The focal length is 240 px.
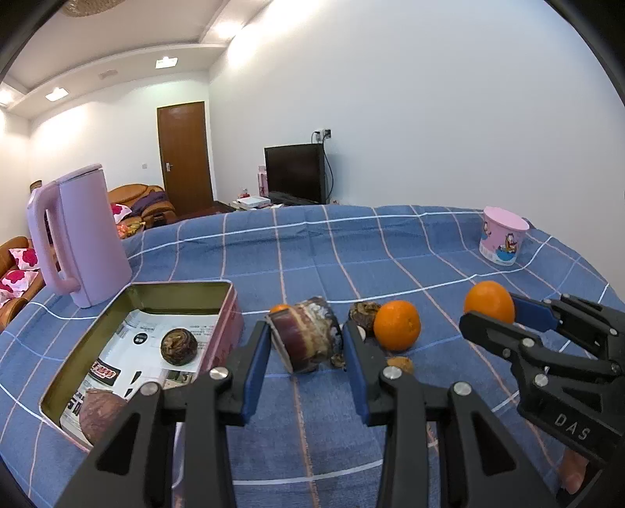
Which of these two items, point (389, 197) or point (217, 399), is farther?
point (389, 197)

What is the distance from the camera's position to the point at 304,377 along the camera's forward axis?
7.23 inches

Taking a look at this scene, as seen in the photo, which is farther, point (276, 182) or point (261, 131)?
point (261, 131)

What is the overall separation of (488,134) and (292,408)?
1213mm

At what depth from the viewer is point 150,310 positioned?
254 millimetres

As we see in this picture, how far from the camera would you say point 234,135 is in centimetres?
278.4

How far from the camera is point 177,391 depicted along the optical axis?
0.070m

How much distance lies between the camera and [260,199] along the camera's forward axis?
216.5 cm

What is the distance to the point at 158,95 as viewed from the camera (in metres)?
2.677

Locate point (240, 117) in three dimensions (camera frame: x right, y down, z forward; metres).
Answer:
(-0.814, -1.873, 2.496)

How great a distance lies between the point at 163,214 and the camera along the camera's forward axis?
8.893 feet

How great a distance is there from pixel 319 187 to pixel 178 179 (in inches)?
124.02

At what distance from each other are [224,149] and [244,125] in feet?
2.965

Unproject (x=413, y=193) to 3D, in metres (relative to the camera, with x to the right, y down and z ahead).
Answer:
(0.595, -0.408, 1.186)

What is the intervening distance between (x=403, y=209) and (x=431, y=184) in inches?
33.92

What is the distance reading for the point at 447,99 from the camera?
79.1 centimetres

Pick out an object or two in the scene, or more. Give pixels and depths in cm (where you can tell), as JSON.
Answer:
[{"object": "pink kettle", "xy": [78, 238]}, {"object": "cut brown chunk", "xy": [305, 344], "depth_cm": 10.6}, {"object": "open tin box", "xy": [219, 344], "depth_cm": 17.1}, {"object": "round brown fruit", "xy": [179, 346], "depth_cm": 18.5}]

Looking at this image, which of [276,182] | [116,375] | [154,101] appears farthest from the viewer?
[154,101]
